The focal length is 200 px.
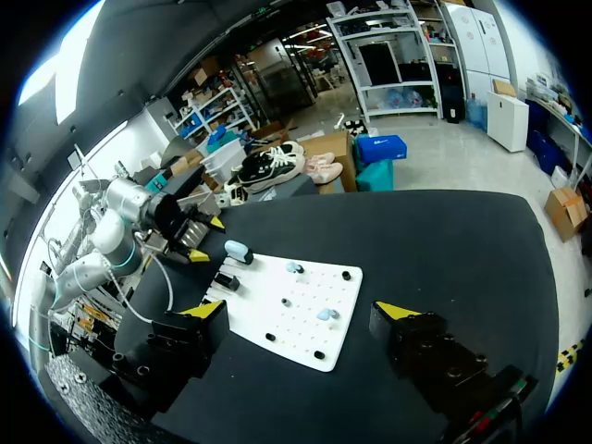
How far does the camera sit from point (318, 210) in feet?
1.372

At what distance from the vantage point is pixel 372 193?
386 mm

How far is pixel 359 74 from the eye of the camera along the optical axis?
204.6 cm

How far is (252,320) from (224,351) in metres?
0.083

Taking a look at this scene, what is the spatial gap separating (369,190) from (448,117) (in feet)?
7.114

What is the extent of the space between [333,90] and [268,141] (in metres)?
3.317

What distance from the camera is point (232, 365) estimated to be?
0.827ft

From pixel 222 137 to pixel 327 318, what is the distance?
2.811 metres

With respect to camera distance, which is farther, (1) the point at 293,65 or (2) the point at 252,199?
(1) the point at 293,65

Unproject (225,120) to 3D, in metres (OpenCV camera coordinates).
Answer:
(-1.518, -2.268, 3.291)

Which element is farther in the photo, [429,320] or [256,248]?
[256,248]

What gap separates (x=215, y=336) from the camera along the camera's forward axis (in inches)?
3.06

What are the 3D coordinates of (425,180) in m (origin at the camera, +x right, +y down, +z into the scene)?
(1.033, -0.426, 1.337)

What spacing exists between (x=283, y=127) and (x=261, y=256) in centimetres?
280.0

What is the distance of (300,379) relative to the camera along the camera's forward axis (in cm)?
20.7

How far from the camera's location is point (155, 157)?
356.5 cm

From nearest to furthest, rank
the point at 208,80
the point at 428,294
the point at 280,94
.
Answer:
the point at 428,294
the point at 208,80
the point at 280,94

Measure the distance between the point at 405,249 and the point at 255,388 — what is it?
1.031 feet

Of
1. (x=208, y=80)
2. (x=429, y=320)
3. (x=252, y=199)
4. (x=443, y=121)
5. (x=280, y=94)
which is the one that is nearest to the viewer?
(x=429, y=320)

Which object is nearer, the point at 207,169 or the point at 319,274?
the point at 319,274

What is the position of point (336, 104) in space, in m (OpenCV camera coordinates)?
(0.805, -2.855, 3.617)

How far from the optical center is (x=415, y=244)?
27.1 centimetres

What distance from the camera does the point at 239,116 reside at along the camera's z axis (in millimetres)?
3109
